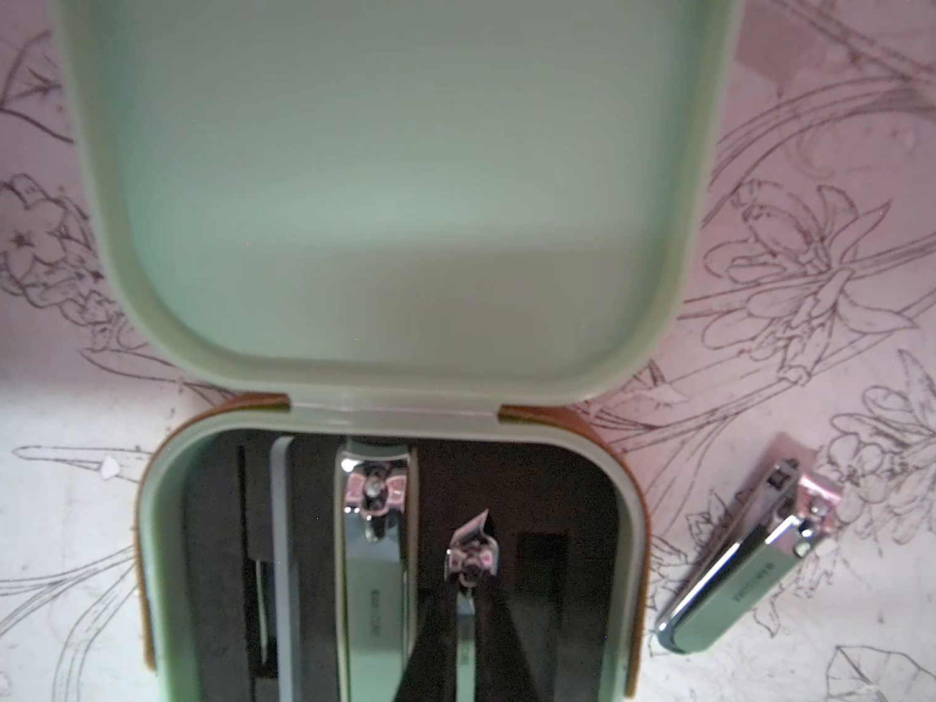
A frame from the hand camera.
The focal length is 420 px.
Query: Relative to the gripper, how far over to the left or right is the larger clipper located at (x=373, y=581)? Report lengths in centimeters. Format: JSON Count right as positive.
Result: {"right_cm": -2.2}
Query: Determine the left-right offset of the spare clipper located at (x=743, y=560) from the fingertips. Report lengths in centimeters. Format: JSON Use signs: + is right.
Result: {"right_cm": 6.6}
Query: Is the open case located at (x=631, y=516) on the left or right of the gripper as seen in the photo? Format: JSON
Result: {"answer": "right"}
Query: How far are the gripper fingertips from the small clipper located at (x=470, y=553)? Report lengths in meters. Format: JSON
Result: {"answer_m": 0.010}
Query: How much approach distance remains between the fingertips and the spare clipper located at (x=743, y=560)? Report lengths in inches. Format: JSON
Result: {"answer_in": 0.3}
